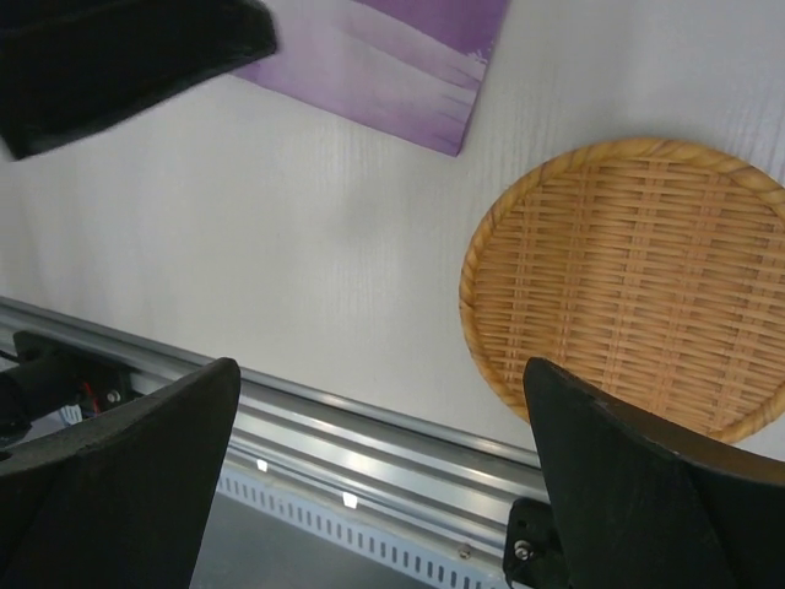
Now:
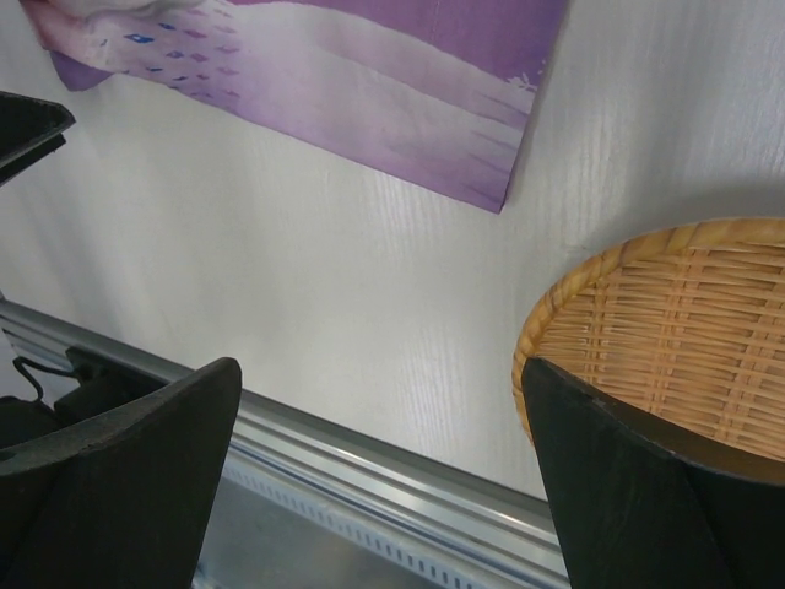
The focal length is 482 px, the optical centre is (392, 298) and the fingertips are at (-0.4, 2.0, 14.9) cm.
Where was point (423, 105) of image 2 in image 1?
[406, 74]
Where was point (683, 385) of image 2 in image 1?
[588, 293]
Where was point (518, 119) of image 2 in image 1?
[473, 84]
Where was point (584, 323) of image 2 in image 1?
[515, 238]
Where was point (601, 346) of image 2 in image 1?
[528, 260]
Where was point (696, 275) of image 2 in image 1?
[592, 190]
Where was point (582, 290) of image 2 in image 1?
[514, 207]
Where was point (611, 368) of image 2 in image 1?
[535, 281]
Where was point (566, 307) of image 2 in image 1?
[502, 223]
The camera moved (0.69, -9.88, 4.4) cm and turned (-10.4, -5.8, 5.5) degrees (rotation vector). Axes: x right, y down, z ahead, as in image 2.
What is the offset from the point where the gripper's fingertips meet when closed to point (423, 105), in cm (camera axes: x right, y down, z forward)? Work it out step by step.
Same point in image 1: (406, 74)
Lens distortion: small
With the camera's turn undone = (406, 74) rotated by (10.4, 5.8, -5.5) degrees = (431, -48)
Parallax in y = -48 - 105 = -153 px
Pixels from centre = -48 - 298 = -346 px
Depth = (focal length · move down - pixels from centre · move ahead) / parallax = (482 · (-9.88) - (-346) · 4.4) / (-153) = (-4762.16 - (-1522.4)) / (-153) = -3239.76 / (-153) = 21.2 cm
Right of the camera = (x - centre x) · depth / focal length = (423 - 392) · 21.2 / 482 = 1.4 cm
Down from the camera = (y - centre y) · depth / focal length = (105 - 298) · 21.2 / 482 = -8.5 cm
Offset = (right, down, depth) - fingertips = (1.4, -8.5, 21.2) - (-0.4, 2.0, 14.9) = (1.8, -10.5, 6.3) cm
Between the fingers? no
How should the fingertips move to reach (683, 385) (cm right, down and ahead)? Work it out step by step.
Same point in image 1: (588, 293)
Lens distortion: small
With the camera's turn undone = (588, 293) rotated by (10.4, 5.8, -5.5) degrees = (647, 179)
Parallax in y = 179 - 385 = -206 px
Pixels from centre = 179 - 298 = -119 px
Depth = (focal length · move down - pixels from centre · move ahead) / parallax = (482 · (-9.88) - (-119) · 4.4) / (-206) = (-4762.16 - (-523.6)) / (-206) = -4238.56 / (-206) = 20.6 cm
Right of the camera ≈ 12.6 cm
Down from the camera ≈ 3.8 cm
Offset = (right, down, depth) - fingertips = (12.6, 3.8, 20.6) - (-0.4, 2.0, 14.9) = (13.0, 1.8, 5.7) cm
Between the fingers? no
